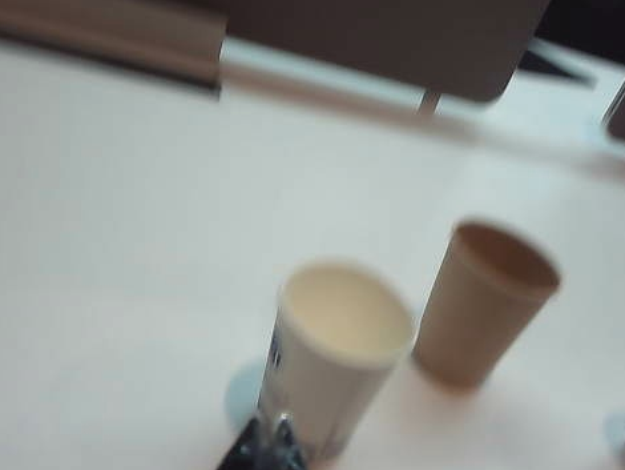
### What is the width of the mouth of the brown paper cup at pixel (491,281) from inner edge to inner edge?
~68 mm

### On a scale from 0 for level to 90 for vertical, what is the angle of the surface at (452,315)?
~83°

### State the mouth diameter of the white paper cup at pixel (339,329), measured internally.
~67 mm

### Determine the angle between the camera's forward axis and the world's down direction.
~58°

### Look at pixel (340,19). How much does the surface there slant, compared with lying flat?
~87°

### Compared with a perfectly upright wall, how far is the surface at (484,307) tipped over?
~7°

